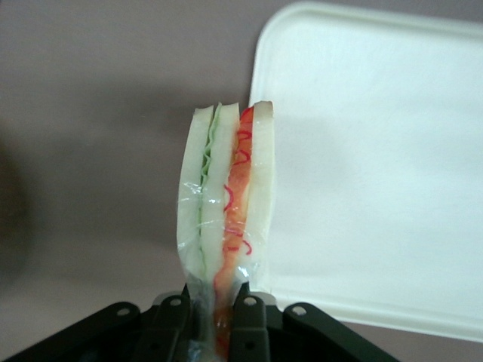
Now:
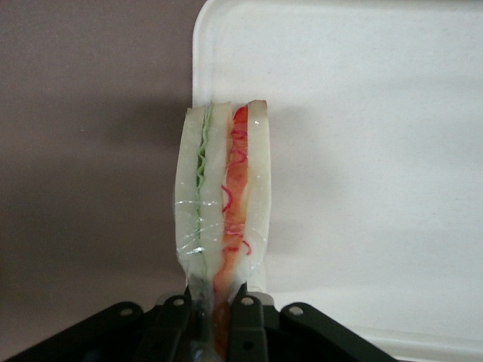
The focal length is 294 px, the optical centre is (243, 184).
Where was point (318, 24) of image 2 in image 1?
[360, 45]
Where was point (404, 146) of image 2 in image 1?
[418, 151]
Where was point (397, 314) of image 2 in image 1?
[396, 291]
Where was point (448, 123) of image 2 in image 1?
[456, 134]
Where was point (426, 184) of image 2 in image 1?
[432, 183]
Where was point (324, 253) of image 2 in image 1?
[342, 236]
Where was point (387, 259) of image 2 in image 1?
[394, 244]
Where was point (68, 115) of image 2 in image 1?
[135, 103]
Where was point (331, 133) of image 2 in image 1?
[360, 136]
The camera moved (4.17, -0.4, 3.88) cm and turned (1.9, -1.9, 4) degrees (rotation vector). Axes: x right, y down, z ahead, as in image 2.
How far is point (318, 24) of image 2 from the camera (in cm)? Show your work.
Match in image 1: (360, 45)
Lens distortion: small
With the camera's turn undone = (360, 45) rotated by (-1.9, 1.9, -4) degrees = (360, 47)
Parallax in x = 360 - 318 = 42 px
Pixels from centre = 360 - 243 = 117 px
Depth = (focal length × move right - pixels from centre × move ahead) / parallax = (294 × 4.17 - 117 × 3.88) / 42 = (1225.98 - 453.96) / 42 = 772.02 / 42 = 18.4 cm
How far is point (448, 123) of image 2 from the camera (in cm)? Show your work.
Match in image 1: (456, 134)
Lens distortion: small
With the camera's turn undone = (456, 134) rotated by (-1.9, 1.9, -4) degrees = (466, 128)
Parallax in x = 466 - 448 = 18 px
Pixels from centre = 466 - 243 = 223 px
Depth = (focal length × move right - pixels from centre × move ahead) / parallax = (294 × 4.17 - 223 × 3.88) / 18 = (1225.98 - 865.24) / 18 = 360.74 / 18 = 20.0 cm
